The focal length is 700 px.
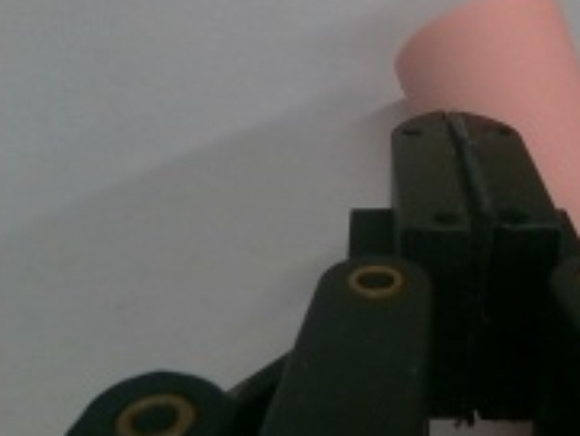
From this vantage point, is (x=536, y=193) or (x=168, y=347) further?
(x=168, y=347)

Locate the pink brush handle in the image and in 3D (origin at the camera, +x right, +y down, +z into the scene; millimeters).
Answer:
(533, 100), at (40, -19, 109)

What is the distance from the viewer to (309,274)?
123 millimetres

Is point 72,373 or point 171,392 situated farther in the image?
point 72,373

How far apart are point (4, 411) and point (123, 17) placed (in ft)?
0.232

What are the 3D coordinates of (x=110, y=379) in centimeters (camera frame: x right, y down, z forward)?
(-2.7, 2.5, 11.5)

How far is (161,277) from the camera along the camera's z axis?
0.120 meters

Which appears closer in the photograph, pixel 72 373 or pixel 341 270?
pixel 341 270

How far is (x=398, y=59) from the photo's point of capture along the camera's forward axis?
135mm

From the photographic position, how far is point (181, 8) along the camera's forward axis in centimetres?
13.5

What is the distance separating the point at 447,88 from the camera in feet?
0.375

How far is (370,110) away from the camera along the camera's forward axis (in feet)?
0.437

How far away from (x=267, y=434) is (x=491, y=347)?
36 millimetres

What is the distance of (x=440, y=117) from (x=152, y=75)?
5.5 cm

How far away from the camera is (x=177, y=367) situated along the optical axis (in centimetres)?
11.7

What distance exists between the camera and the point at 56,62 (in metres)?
0.129

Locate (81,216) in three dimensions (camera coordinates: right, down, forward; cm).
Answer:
(-3.4, -0.1, 12.2)

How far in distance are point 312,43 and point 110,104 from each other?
4.0 centimetres
